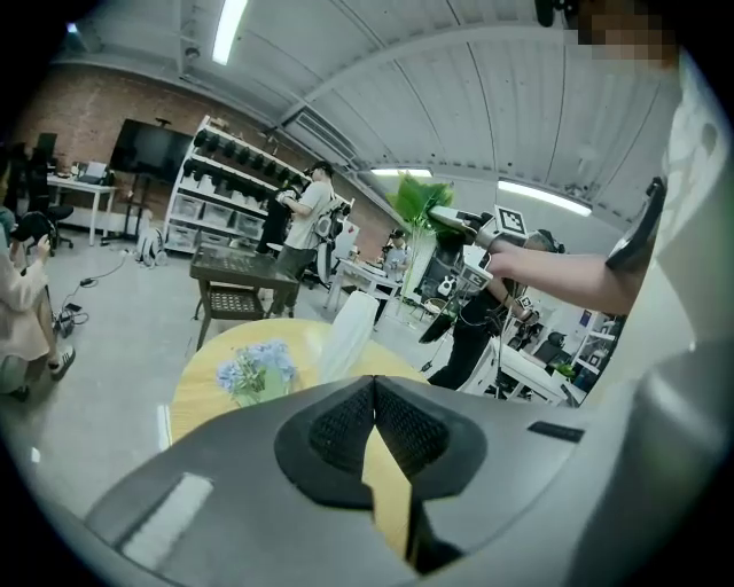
- Would you say the spot at pixel (303, 383) sits under 0.7 m away from the camera? Reply YES or NO.
= YES
- Would you say the spot at pixel (366, 205) sits under 9 m away from the camera? Reply YES or NO.
= YES
- Would you say the spot at pixel (293, 234) sits under 0.7 m away from the camera? Reply YES or NO.
= NO
- Would you say the spot at pixel (481, 181) sits under 0.9 m away from the camera? Reply YES or NO.
= NO
- Would you say the spot at pixel (243, 169) sits under 4 m away from the camera? Reply YES or NO.
= YES
- Would you say the spot at pixel (384, 165) sits under 1 m away from the camera? Reply YES or NO.
= NO
